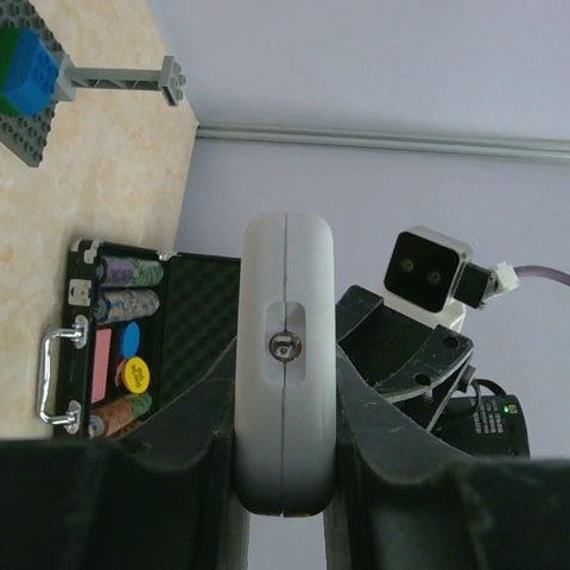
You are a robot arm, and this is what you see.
The object referred to as the blue block is roughly 6.0 cm long.
The blue block lies at roughly 41.3 cm from the camera.
